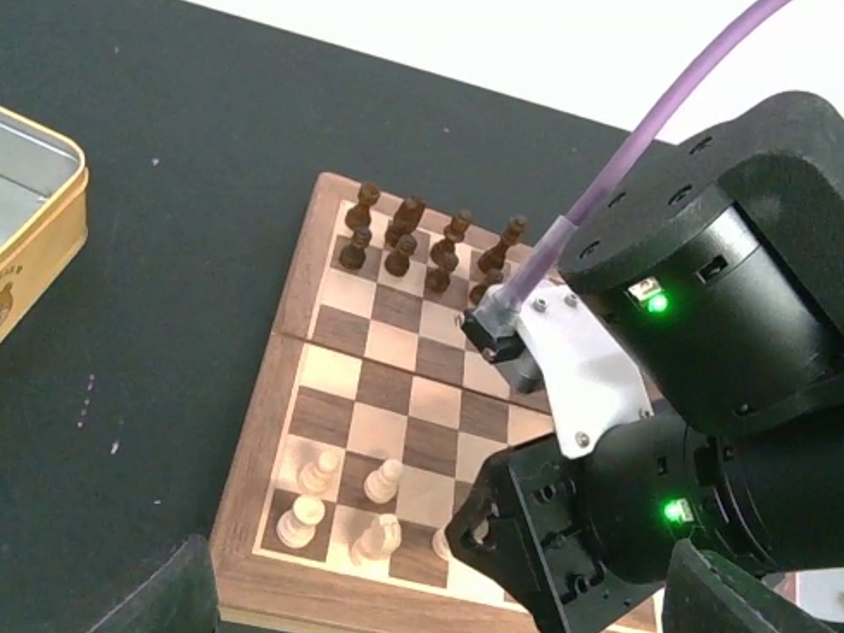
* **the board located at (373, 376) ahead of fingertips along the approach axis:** 10.3 inches
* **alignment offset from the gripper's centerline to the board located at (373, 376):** left: 1.6 inches, down: 4.1 inches
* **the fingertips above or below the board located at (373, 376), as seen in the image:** below
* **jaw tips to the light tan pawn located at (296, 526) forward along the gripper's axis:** 6.5 inches
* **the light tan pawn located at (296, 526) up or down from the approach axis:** down
